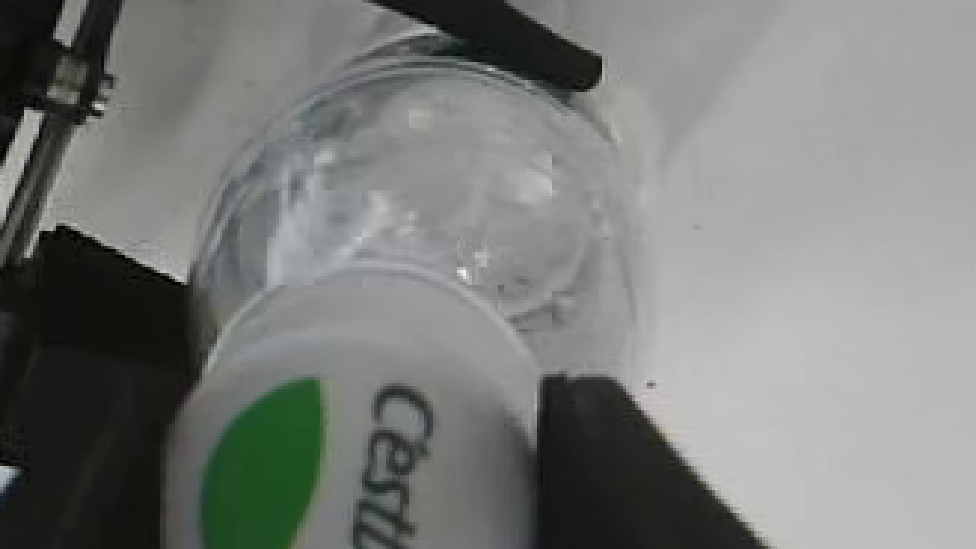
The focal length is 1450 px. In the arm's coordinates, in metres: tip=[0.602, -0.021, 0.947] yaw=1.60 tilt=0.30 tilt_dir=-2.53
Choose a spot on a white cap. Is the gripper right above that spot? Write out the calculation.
White cap: at (348, 520)
Spot straight below the gripper: (355, 488)
Gap right in the image ≈ 0.001 m
Gap up in the image ≈ 0.001 m
Image right, in the arm's axes = (cos(yaw), sin(yaw)) = (cos(1.60), sin(1.60)) = (-0.029, 1.000)
Image up, in the arm's axes = (-sin(yaw), cos(yaw)) = (-1.000, -0.029)
Move = gap right · image right + gap up · image up = 0.001 · (-0.029, 1.000) + 0.001 · (-1.000, -0.029) = (-0.001, 0.001) m
Goal = tip + move = (0.602, -0.021) + (-0.001, 0.001) = (0.601, -0.020) m
Length of the move = √((-0.001)² + 0.001²) = 0.001 m
Lined up (within 0.02 m)? 0.001 < 0.02, so yes
